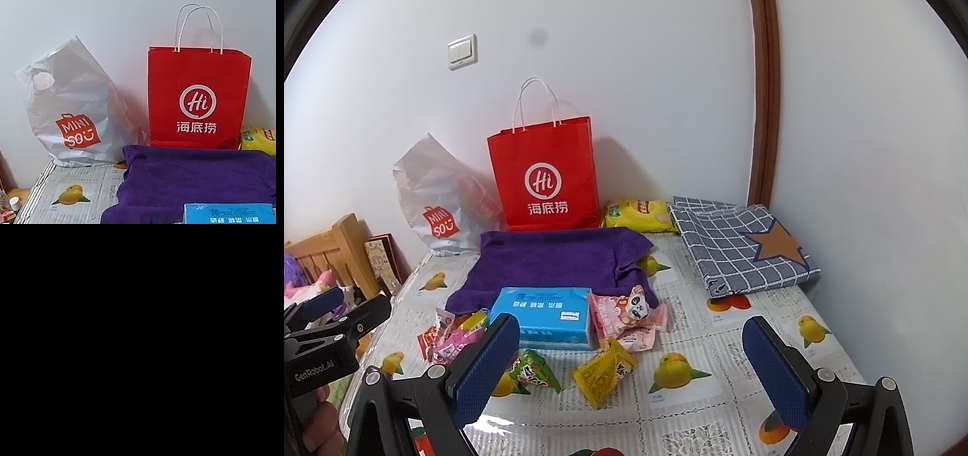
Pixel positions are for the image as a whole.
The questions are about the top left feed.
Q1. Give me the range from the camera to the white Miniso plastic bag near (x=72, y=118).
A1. 50.9 cm

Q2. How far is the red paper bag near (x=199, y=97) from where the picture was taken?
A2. 51.2 cm

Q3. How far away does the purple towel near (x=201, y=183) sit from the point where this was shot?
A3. 46.6 cm

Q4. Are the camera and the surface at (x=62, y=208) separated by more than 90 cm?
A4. No

